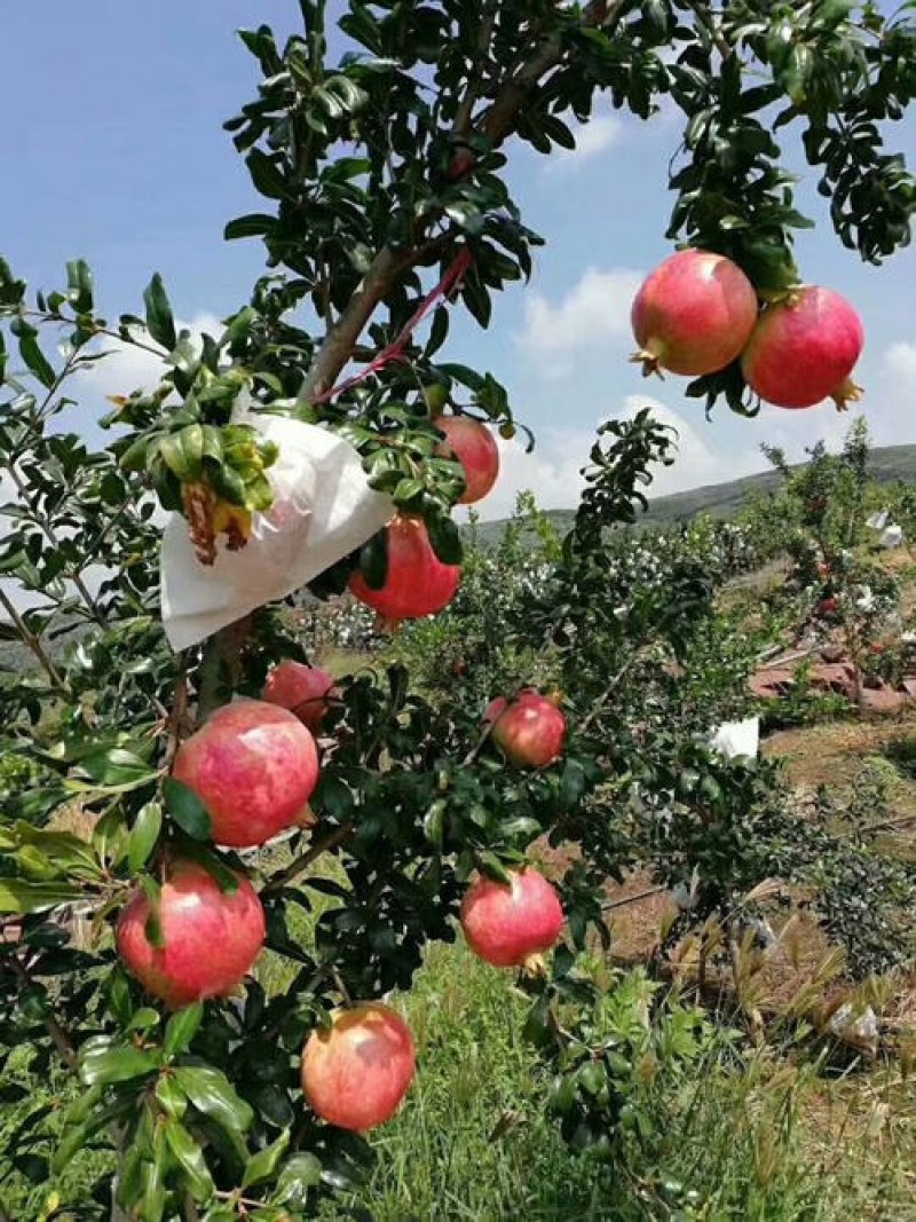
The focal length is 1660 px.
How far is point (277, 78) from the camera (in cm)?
112.2
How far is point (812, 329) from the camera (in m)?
1.046
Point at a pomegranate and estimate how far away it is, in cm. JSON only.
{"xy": [192, 936], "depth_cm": 100.4}
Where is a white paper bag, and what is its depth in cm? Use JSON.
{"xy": [277, 535], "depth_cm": 101.8}
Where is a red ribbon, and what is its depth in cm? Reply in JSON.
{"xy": [407, 330], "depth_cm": 111.9}
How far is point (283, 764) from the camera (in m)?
1.027
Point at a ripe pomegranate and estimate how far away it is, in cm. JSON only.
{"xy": [250, 770], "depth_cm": 101.5}
